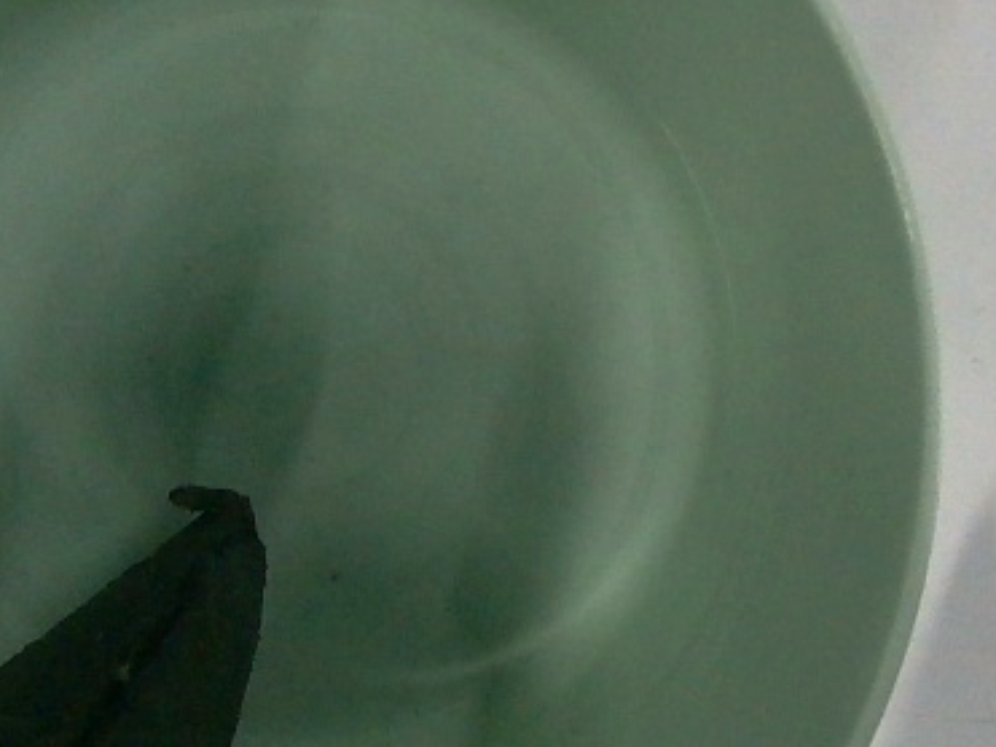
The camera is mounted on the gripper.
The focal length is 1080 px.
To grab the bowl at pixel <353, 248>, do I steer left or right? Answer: left
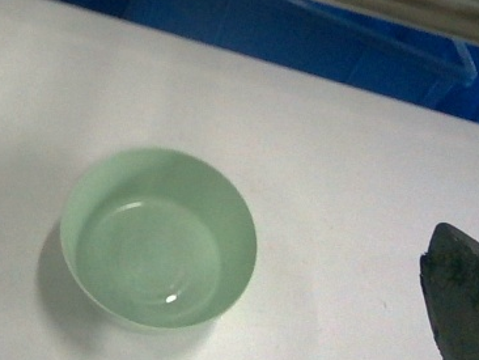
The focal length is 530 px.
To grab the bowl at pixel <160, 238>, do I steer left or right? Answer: left
